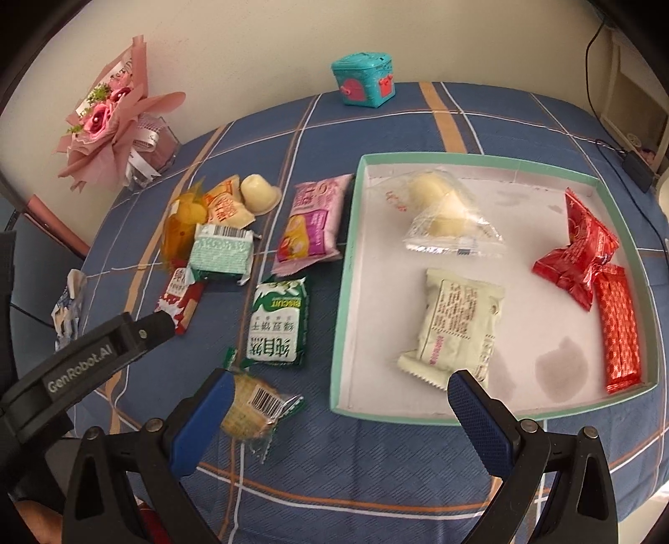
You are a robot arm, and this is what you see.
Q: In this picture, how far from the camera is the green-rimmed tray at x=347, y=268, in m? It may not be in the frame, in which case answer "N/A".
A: 0.185 m.
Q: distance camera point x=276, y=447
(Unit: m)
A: 0.167 m.
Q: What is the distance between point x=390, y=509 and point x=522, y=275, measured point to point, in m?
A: 0.205 m.
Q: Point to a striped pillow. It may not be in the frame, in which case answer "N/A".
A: N/A
